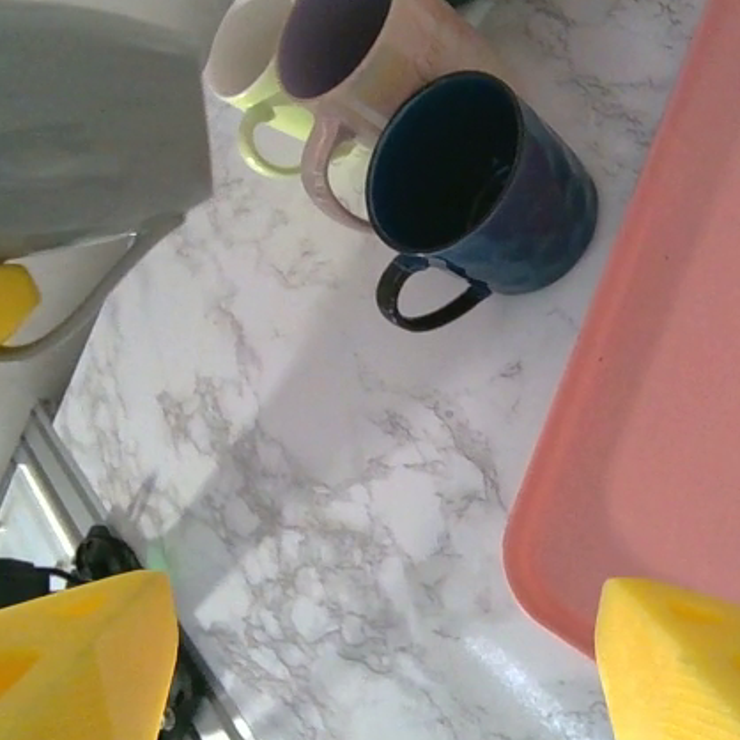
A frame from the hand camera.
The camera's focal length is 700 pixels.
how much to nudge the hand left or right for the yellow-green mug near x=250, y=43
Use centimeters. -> left by 9 cm
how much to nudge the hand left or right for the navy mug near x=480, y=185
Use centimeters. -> right by 5 cm
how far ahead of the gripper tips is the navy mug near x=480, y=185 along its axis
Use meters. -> 0.32 m
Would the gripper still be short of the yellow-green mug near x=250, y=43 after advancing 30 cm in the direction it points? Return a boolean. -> true
